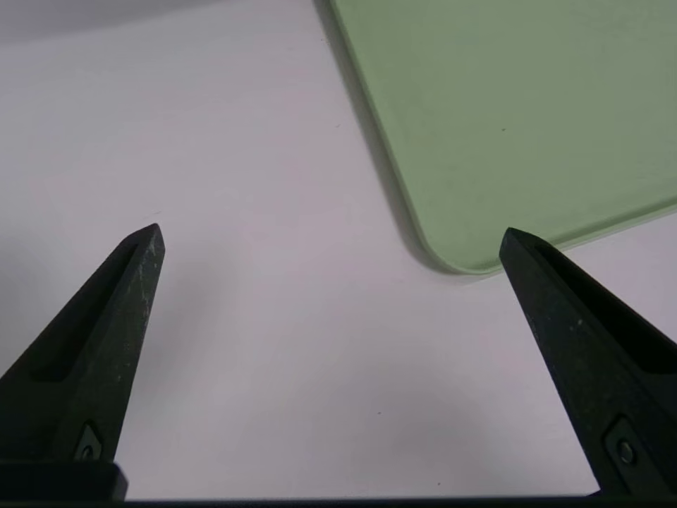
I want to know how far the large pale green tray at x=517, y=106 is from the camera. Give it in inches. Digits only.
12.6
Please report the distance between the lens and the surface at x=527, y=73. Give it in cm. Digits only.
32.7
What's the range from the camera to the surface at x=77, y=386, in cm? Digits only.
6.9
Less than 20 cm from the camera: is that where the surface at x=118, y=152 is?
no
